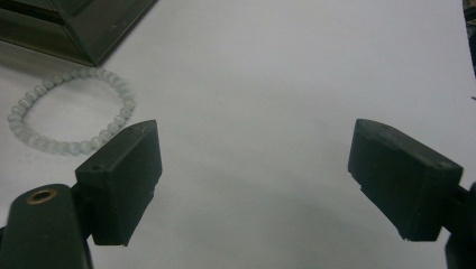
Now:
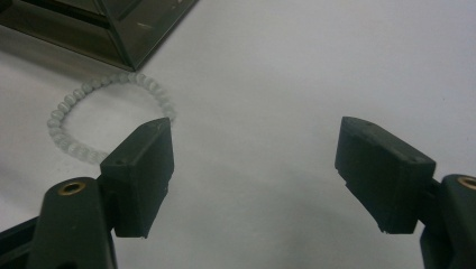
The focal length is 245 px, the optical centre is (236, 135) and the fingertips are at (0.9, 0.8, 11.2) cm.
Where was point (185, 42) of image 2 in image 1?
[146, 38]
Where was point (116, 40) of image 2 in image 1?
[72, 36]
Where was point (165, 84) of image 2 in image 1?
[126, 77]
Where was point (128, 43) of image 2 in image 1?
[86, 39]
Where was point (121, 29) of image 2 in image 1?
[77, 25]
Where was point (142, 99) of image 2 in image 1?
[103, 92]
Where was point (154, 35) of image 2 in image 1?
[114, 32]
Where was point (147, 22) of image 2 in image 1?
[105, 19]
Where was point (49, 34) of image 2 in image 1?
[8, 33]
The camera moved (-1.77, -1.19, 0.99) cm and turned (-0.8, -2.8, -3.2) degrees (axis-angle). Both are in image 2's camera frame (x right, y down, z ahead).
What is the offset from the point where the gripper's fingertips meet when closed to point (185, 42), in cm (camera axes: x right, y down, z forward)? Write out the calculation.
Same point in image 1: (146, 38)
Lens distortion: small
With the camera's turn undone = (146, 38) rotated by (0.8, 2.8, 3.2) degrees = (164, 31)
Parallax in x = 164 - 185 = -21 px
Pixels from centre = 164 - 236 = -72 px
Depth = (focal length * move right - pixels from centre * move ahead) / parallax = (245 * (-1.77) - (-72) * 0.99) / (-21) = (-433.65 - (-71.28)) / (-21) = -362.37 / (-21) = 17.3 cm
Right of the camera = (x - centre x) * depth / focal length = (185 - 236) * 17.3 / 245 = -3.6 cm
Down from the camera = (y - centre y) * depth / focal length = (42 - 135) * 17.3 / 245 = -6.6 cm
Offset = (right, down, depth) - fingertips = (-3.6, -6.6, 17.3) - (0.9, 0.8, 11.2) = (-4.5, -7.4, 6.1) cm
Between the fingers? no
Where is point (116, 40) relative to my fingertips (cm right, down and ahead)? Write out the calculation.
Same point in image 1: (72, 36)
Lens distortion: small
With the camera's turn undone = (72, 36) rotated by (0.8, 2.8, 3.2) degrees = (94, 27)
Parallax in x = 94 - 116 = -22 px
Pixels from centre = 94 - 236 = -142 px
Depth = (focal length * move right - pixels from centre * move ahead) / parallax = (245 * (-1.77) - (-142) * 0.99) / (-22) = (-433.65 - (-140.58)) / (-22) = -293.07 / (-22) = 13.3 cm
Right of the camera = (x - centre x) * depth / focal length = (116 - 236) * 13.3 / 245 = -6.5 cm
Down from the camera = (y - centre y) * depth / focal length = (40 - 135) * 13.3 / 245 = -5.2 cm
Offset = (right, down, depth) - fingertips = (-6.5, -5.2, 13.3) - (0.9, 0.8, 11.2) = (-7.4, -6.0, 2.1) cm
Between the fingers? no
